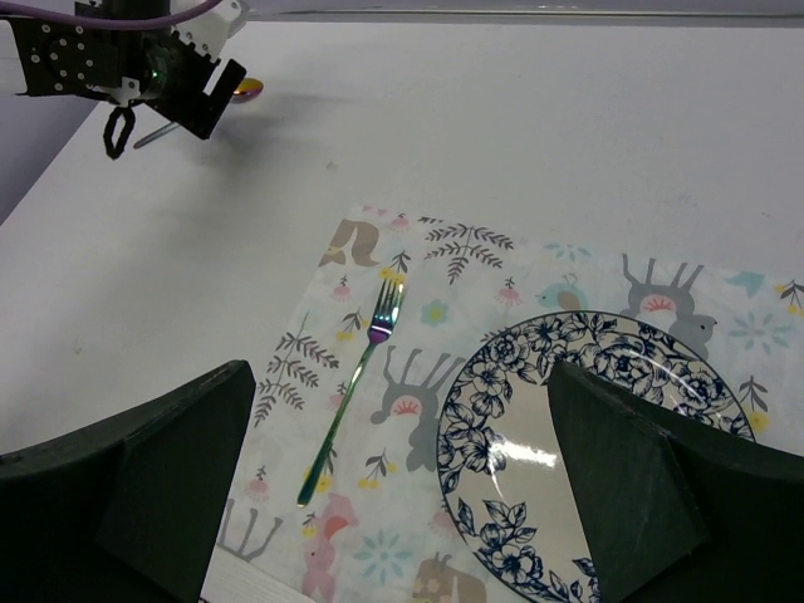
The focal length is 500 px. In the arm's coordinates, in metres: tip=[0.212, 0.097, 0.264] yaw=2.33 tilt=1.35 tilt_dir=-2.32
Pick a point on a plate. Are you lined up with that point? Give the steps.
Plate: at (506, 490)
Spot straight below the gripper: (489, 485)
Gap right in the picture ≈ 0.011 m
Gap up in the picture ≈ -0.004 m
Picture right, in the arm's axes = (cos(yaw), sin(yaw)) = (cos(2.33), sin(2.33)) = (-0.688, 0.725)
Picture up, in the arm's axes = (-sin(yaw), cos(yaw)) = (-0.725, -0.688)
Move = gap right · picture right + gap up · picture up = 0.011 · (-0.688, 0.725) + (-0.004) · (-0.725, -0.688) = (-0.005, 0.011) m
Goal = tip + move = (0.212, 0.097) + (-0.005, 0.011) = (0.207, 0.108) m
Distance to move = √((-0.005)² + 0.011²) = 0.012 m
Lined up (within 0.02 m)? 0.012 < 0.02, so yes
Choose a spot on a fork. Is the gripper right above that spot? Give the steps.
Fork: at (390, 302)
Spot straight below the gripper: (489, 485)
Gap right in the picture ≈ -0.082 m
Gap up in the picture ≈ 0.168 m
Picture right, in the arm's axes = (cos(yaw), sin(yaw)) = (cos(2.33), sin(2.33)) = (-0.688, 0.725)
Picture up, in the arm's axes = (-sin(yaw), cos(yaw)) = (-0.725, -0.688)
Move = gap right · picture right + gap up · picture up = -0.082 · (-0.688, 0.725) + 0.168 · (-0.725, -0.688) = (-0.065, -0.175) m
Goal = tip + move = (0.212, 0.097) + (-0.065, -0.175) = (0.147, -0.078) m
Distance to move = √((-0.065)² + (-0.175)²) = 0.187 m
Lined up (within 0.02 m)? 0.187 ≥ 0.02, so no
